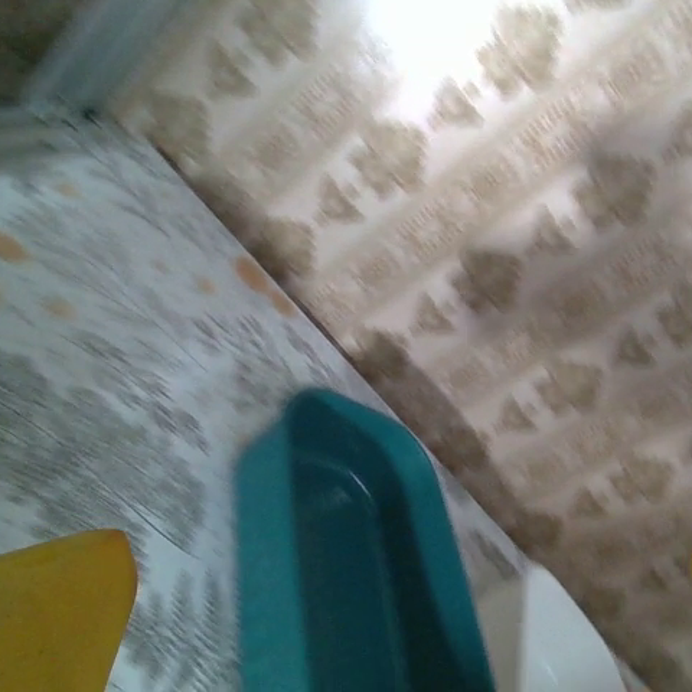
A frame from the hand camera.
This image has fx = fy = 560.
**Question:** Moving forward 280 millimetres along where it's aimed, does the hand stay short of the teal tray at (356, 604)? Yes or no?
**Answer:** No.

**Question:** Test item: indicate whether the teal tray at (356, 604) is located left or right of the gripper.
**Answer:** Easy: left.

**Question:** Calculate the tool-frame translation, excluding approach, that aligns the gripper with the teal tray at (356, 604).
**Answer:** Move 34 millimetres left and 259 millimetres down.

